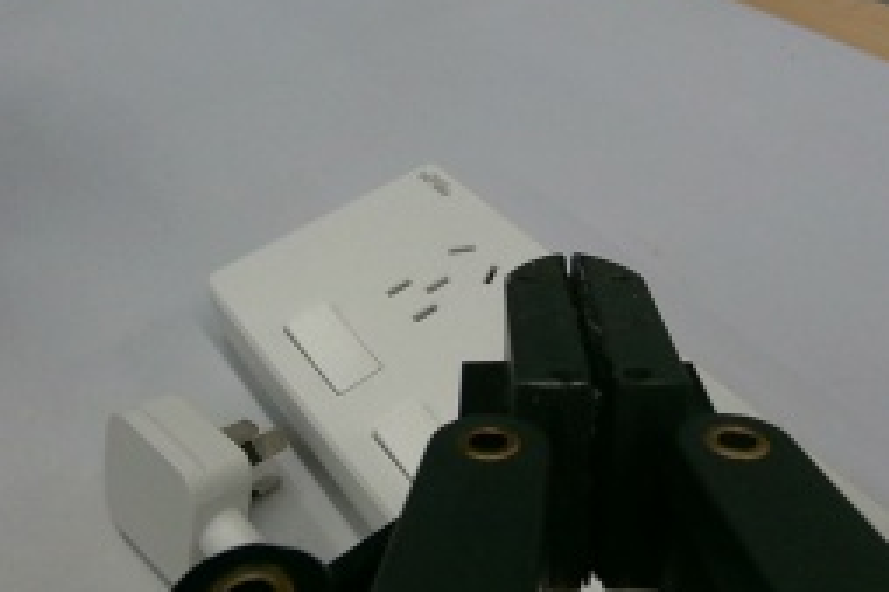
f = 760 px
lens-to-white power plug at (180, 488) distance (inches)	6.5
